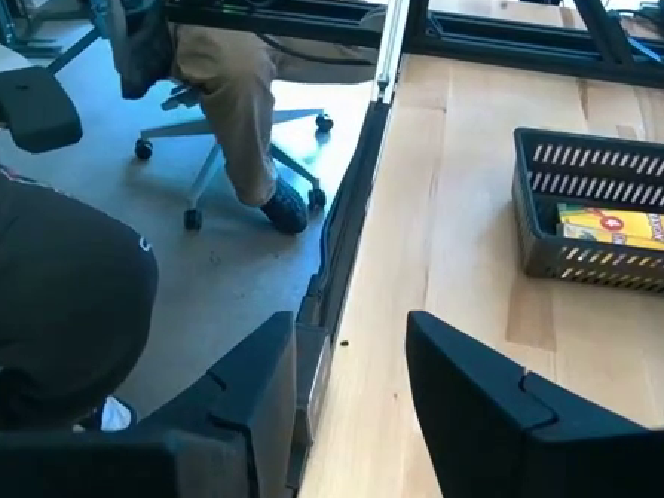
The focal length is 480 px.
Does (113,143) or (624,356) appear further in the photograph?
(113,143)

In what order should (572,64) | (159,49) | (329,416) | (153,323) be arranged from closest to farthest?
(329,416) < (572,64) < (159,49) < (153,323)

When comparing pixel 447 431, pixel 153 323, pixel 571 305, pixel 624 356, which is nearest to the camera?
pixel 447 431

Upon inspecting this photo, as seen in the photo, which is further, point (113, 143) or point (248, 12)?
point (113, 143)

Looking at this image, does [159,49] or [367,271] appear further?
[159,49]

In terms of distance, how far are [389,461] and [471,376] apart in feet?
0.65

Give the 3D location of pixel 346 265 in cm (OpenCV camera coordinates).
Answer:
(1.0, 1.1, 33.5)

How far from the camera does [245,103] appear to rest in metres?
1.06

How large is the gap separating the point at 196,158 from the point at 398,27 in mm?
1335

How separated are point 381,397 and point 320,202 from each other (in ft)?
4.26

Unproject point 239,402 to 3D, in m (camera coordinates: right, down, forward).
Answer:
(-0.012, 0.020, 0.064)

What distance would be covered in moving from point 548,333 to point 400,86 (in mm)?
293

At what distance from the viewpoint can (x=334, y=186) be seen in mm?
1607

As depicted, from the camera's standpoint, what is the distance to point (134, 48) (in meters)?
1.04

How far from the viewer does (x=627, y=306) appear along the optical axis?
324 millimetres

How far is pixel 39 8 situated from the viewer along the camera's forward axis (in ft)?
7.89

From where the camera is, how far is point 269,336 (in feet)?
0.29

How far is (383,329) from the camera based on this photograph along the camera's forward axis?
11.93 inches

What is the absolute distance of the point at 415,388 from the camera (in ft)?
0.32

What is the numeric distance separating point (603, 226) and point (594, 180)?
4.4 cm

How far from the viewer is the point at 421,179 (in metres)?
0.40

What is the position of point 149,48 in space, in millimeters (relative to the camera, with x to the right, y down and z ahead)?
(-406, -445, 1044)

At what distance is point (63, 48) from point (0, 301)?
6.929ft
